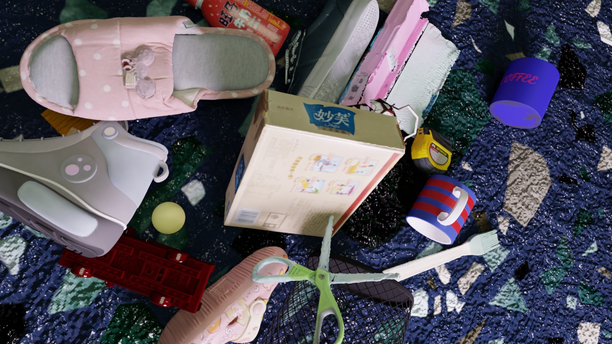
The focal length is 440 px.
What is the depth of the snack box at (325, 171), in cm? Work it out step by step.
Edge pixels: (250, 123), (402, 155)
Actual size parallel to the image plane ~ 18.5 cm
Size in the image = sqrt((402 - 250)**2 + (155 - 123)**2) = 155 px
Depth = focal length * actual size / size in the image = 440 * 18.5 / 155 = 52.5 cm
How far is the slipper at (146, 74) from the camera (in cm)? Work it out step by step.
Edge pixels: (19, 73), (274, 63)
Actual size parallel to the image plane ~ 28.3 cm
Size in the image = sqrt((274 - 19)**2 + (73 - 63)**2) = 255 px
Depth = focal length * actual size / size in the image = 440 * 28.3 / 255 = 48.8 cm
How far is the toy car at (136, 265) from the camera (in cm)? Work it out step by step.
Edge pixels: (64, 249), (201, 300)
Actual size parallel to the image plane ~ 17.3 cm
Size in the image = sqrt((201 - 64)**2 + (300 - 249)**2) = 146 px
Depth = focal length * actual size / size in the image = 440 * 17.3 / 146 = 52.1 cm
